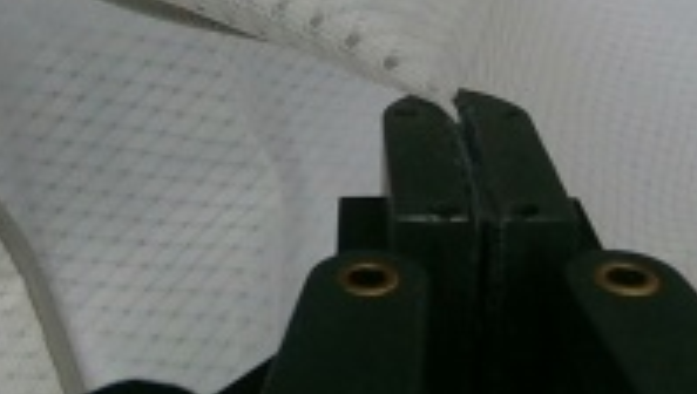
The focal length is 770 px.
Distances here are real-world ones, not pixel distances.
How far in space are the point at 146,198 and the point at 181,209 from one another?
0.034 ft

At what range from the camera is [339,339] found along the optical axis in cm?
6.5

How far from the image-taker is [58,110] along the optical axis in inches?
8.80

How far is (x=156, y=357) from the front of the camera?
20.8 cm

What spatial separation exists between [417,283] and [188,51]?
181mm

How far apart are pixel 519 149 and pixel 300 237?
140 mm

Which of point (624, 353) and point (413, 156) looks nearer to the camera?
point (624, 353)

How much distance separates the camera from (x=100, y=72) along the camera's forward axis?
8.96 inches

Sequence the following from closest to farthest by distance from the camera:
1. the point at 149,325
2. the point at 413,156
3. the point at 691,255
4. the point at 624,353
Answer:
the point at 624,353 → the point at 413,156 → the point at 149,325 → the point at 691,255

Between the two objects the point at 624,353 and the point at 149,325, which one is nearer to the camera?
the point at 624,353

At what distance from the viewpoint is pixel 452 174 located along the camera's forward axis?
0.089 metres

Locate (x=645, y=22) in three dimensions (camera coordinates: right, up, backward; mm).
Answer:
(113, 66, -281)

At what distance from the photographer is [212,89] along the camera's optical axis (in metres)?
0.236

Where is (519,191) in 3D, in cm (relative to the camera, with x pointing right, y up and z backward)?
(1.9, 0.1, -8.4)

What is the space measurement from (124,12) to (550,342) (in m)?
0.189

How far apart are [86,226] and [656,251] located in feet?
0.571

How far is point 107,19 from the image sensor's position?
9.01 inches

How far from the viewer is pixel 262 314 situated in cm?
21.6

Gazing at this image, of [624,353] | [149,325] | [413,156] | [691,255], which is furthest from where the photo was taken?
[691,255]

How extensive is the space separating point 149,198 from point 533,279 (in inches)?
6.43

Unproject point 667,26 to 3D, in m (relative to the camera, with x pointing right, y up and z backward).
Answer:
(0.122, 0.065, -0.283)

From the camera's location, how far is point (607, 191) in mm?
250
